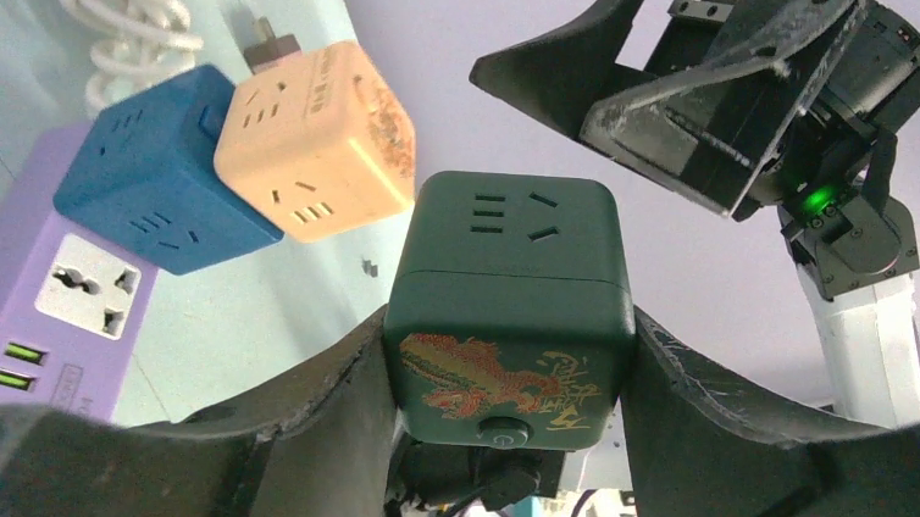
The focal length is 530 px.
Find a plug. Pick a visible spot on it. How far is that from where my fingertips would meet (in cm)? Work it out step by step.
Where the fingertips would meet: at (512, 317), depth: about 14.9 cm
Plug: at (142, 193), depth: about 19.5 cm
Ahead = object depth - fingertip depth = 19.5 - 14.9 = 4.6 cm
Right of the fingertips: about -14.0 cm
Down from the fingertips: about -4.1 cm
Straight-line distance = sqrt(ahead^2 + right^2 + down^2) = sqrt(4.6^2 + (-14.0)^2 + (-4.1)^2) = 15.3 cm
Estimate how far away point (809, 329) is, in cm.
76.4
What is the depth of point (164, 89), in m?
0.21
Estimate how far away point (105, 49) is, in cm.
26.0
